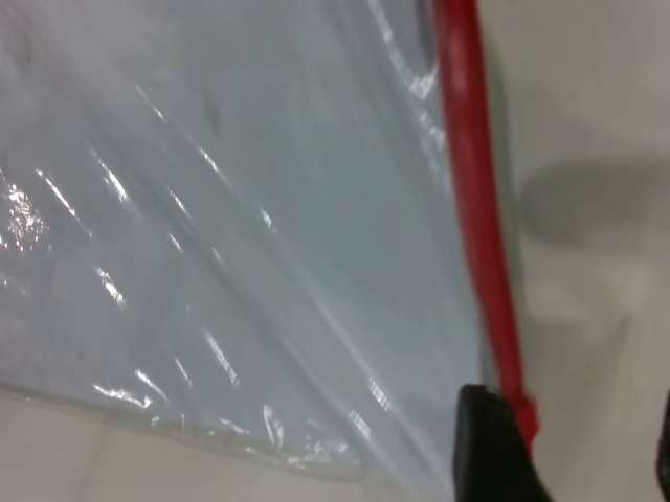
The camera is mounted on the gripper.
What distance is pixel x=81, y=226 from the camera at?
26.2 centimeters
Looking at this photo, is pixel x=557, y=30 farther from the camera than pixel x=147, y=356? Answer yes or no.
no
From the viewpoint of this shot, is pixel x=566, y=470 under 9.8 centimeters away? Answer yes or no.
no
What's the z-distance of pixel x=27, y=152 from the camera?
26.8 centimeters
